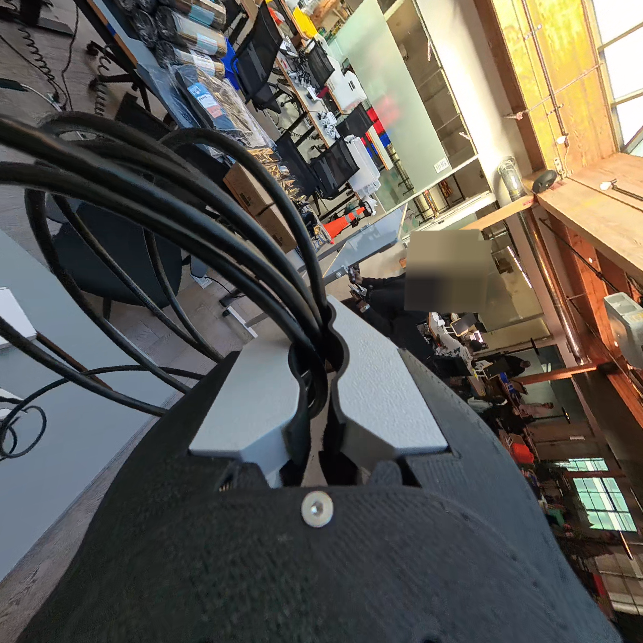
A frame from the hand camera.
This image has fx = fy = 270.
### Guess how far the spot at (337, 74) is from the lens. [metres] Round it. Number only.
4.55

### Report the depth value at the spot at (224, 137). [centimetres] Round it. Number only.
10

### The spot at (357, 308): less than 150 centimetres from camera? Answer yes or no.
no

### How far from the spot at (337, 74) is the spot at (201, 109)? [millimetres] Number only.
4402

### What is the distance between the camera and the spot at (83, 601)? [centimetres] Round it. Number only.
4

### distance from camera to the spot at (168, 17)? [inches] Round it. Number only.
55

